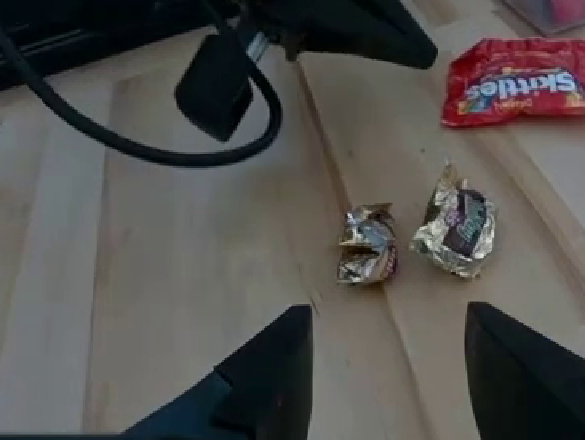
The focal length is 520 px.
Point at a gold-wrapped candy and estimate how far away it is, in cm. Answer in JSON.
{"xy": [453, 239], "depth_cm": 21.8}
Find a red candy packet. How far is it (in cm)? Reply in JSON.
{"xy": [517, 79], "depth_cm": 28.3}
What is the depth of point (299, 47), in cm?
27.3
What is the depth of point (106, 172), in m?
0.322
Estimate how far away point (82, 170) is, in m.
0.328
